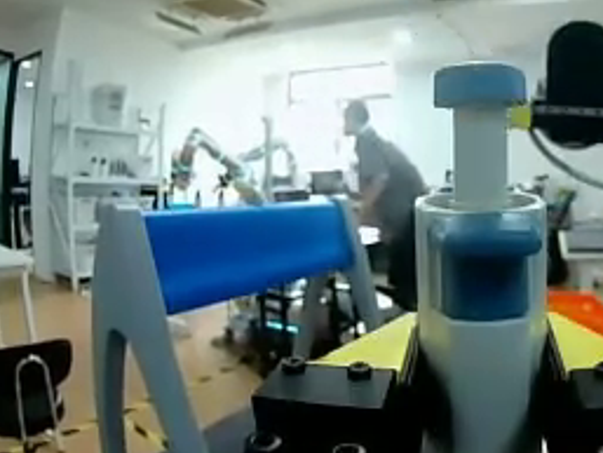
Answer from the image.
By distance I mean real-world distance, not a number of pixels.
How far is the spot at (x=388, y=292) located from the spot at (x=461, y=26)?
3.46 metres.
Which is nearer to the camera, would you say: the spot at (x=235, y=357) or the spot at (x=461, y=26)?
The spot at (x=235, y=357).
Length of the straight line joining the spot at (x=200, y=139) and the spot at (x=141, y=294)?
2.78 metres.
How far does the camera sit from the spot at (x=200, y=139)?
2.97 metres.
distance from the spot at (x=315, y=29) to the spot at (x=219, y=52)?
1.59 metres.
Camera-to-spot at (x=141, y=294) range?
0.30 metres.
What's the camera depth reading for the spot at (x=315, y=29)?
4.60 metres.
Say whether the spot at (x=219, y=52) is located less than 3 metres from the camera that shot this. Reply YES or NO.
NO.
